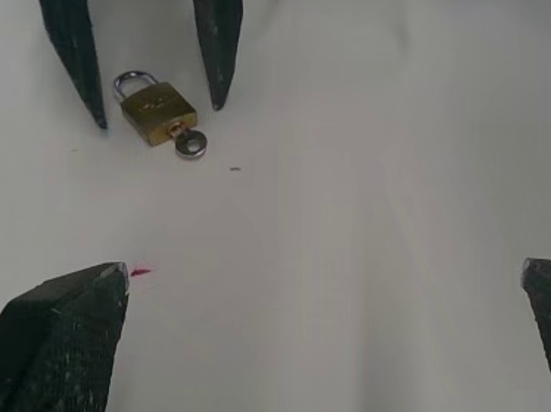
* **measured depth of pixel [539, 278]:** 3.8 inches
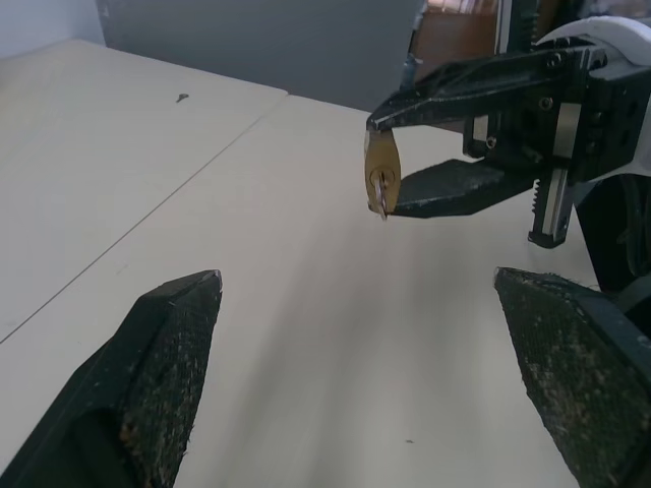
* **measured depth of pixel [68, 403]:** 2.2 inches
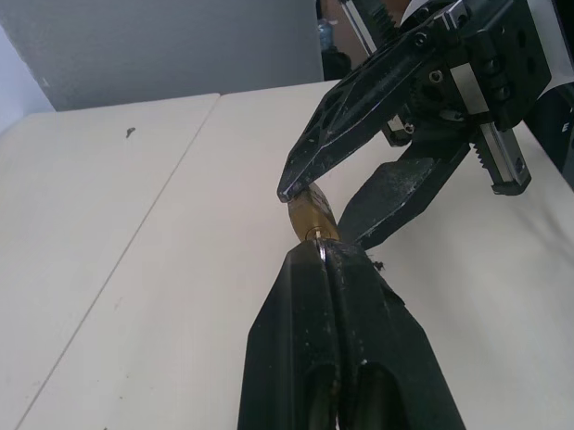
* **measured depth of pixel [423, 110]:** 5.4 inches
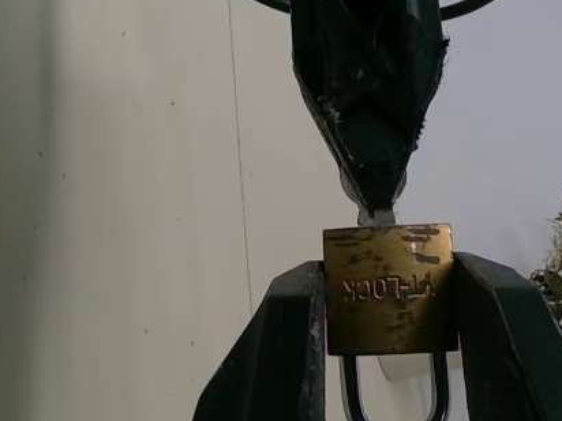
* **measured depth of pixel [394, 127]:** 3.9 inches
